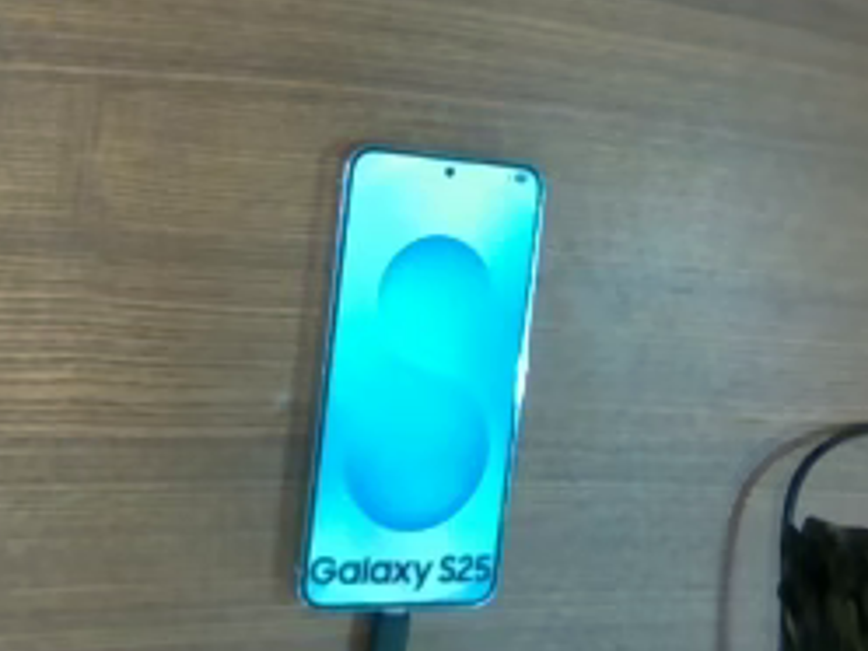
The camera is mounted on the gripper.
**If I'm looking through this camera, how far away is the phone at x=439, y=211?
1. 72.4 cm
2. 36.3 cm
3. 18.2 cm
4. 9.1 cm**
2.

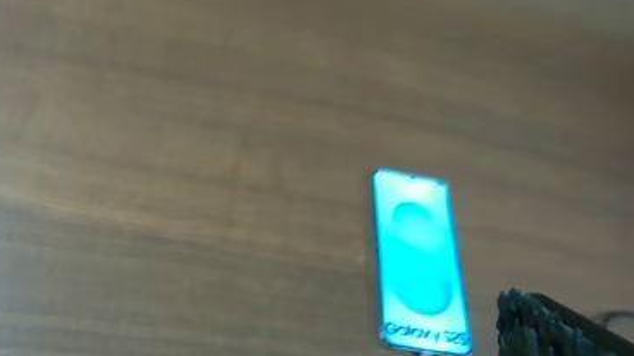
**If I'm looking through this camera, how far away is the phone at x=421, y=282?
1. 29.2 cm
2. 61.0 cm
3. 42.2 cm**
3.

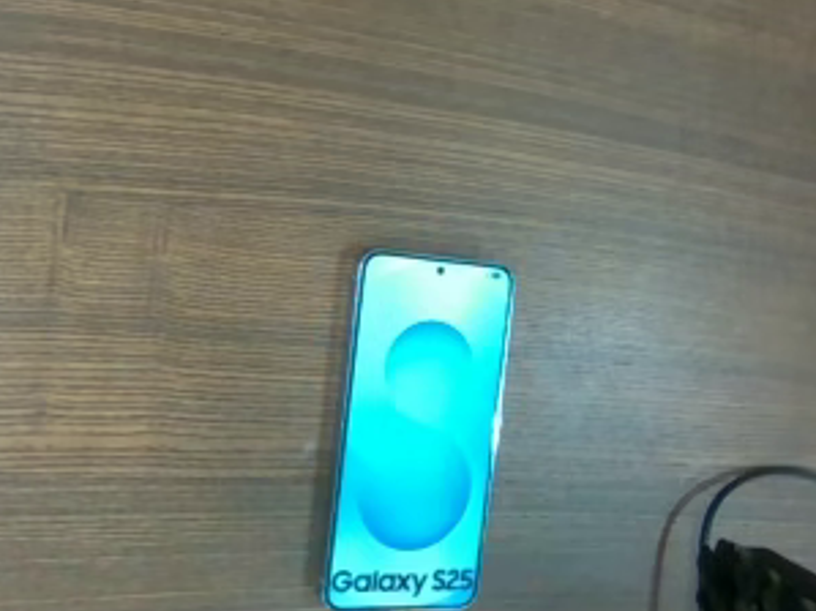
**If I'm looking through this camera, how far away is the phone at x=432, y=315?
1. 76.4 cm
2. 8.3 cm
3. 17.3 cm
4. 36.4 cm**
4.

